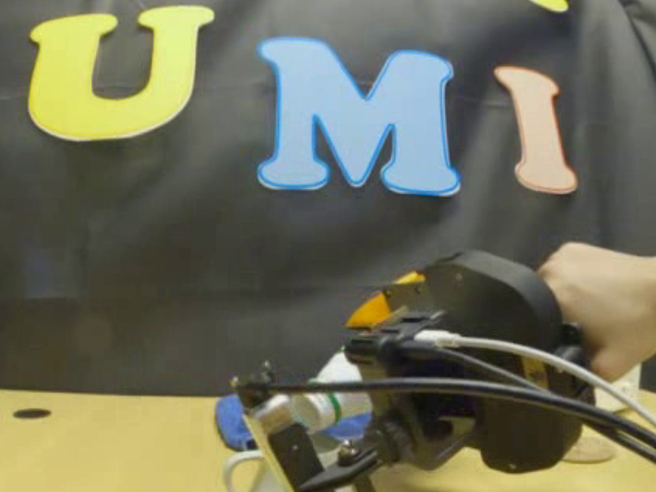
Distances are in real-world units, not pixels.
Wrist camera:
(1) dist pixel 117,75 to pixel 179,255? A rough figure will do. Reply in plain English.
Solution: I get 15in.
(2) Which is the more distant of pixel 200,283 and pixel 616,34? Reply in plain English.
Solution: My answer is pixel 616,34.
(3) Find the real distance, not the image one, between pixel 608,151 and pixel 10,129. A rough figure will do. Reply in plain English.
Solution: Looks like 47in.
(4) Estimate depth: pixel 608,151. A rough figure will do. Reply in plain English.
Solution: About 38in from the camera.
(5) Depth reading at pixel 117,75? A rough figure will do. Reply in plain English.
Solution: Around 31in.
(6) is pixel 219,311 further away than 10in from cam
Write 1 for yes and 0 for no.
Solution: 1
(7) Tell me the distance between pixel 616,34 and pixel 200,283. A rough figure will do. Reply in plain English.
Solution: They're about 48in apart.
